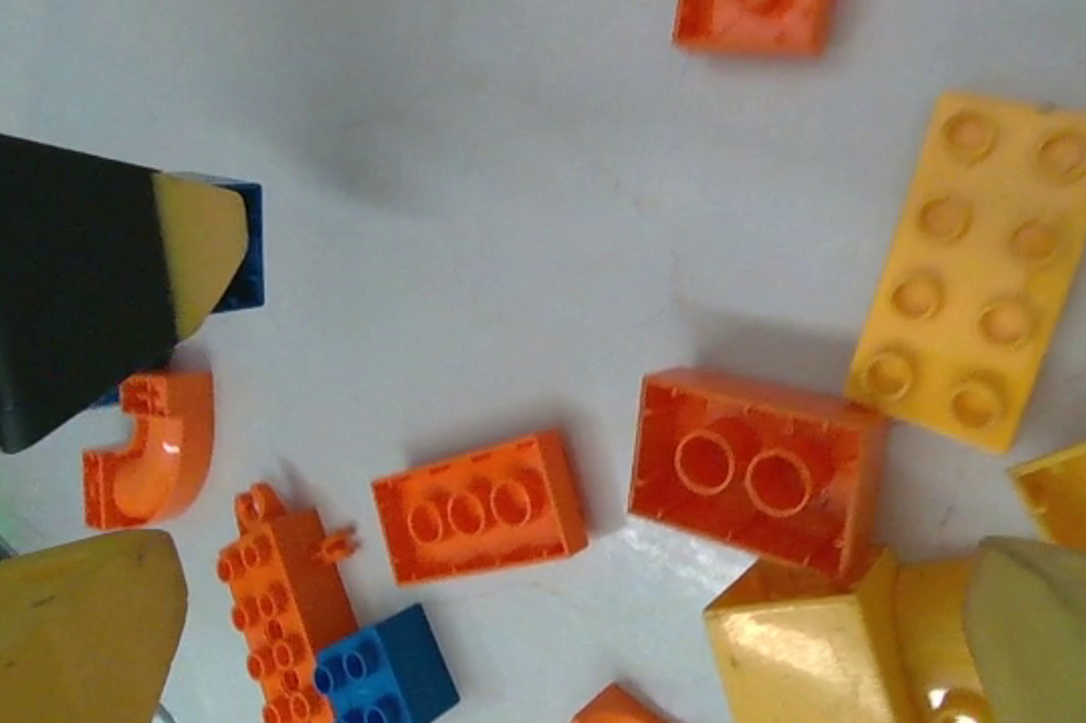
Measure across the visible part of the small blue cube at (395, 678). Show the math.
True size ≈ 3.5 cm
Edge pixels: (334, 707), (442, 658)
Size in the image = √((442 − 334)² + (707 − 658)²) = 119 px
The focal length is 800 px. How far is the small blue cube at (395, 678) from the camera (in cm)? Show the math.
Distance = focal length × true size / size in the image = 800 × 3.5 / 119 = 23.5 cm
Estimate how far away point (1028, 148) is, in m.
0.143
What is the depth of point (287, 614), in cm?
24.7
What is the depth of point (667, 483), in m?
0.173
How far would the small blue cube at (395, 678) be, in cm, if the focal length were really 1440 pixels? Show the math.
Distance = focal length × true size / size in the image = 1440 × 3.5 / 119 = 42.4 cm
